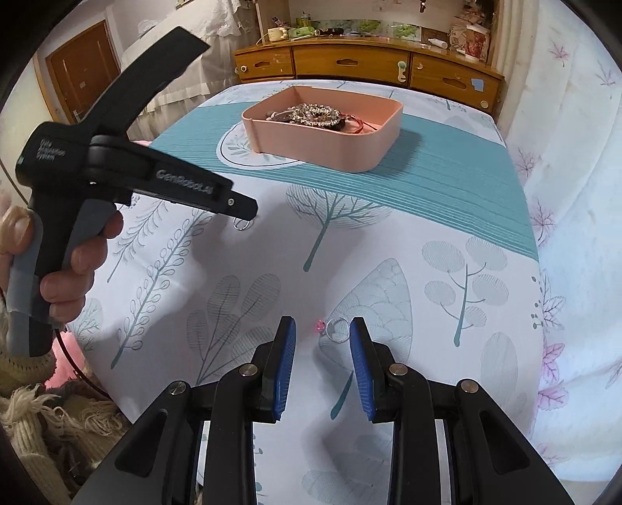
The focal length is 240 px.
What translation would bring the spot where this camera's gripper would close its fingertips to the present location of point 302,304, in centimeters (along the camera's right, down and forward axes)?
(-1.4, -1.0, 3.7)

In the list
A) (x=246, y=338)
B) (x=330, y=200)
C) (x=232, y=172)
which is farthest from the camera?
(x=232, y=172)

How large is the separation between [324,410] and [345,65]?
3.492 feet

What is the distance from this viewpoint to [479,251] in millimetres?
175

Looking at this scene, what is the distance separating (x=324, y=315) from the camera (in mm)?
160

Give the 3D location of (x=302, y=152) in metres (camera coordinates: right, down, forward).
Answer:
(-0.020, -0.123, 0.239)

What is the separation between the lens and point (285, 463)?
0.362ft

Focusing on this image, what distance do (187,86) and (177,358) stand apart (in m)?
1.48

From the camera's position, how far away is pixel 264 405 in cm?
6.6

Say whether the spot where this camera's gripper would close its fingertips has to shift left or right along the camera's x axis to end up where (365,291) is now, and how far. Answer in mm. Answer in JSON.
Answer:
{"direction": "right", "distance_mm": 30}

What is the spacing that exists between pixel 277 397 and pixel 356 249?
13.6cm

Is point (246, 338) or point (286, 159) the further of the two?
point (286, 159)

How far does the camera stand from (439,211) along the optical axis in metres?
0.20

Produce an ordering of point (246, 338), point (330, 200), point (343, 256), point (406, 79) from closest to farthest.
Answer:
point (246, 338), point (343, 256), point (330, 200), point (406, 79)

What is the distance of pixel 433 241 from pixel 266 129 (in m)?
0.21

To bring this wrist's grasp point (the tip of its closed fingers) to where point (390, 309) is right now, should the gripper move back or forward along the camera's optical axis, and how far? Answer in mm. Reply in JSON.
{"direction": "forward", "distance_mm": 29}

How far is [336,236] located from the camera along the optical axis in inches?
7.62

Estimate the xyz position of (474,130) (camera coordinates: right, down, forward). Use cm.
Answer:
(25.5, -22.4, 28.9)

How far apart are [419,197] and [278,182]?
0.14m

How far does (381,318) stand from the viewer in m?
0.16

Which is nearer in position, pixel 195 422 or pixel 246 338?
pixel 195 422

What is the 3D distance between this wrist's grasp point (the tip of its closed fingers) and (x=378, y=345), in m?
0.04

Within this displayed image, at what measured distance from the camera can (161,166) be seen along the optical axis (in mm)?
82

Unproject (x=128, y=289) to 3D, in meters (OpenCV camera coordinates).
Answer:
(-0.196, 0.024, 0.186)

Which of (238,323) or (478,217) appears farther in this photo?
(478,217)

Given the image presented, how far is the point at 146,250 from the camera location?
208 mm

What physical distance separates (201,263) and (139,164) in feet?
0.42
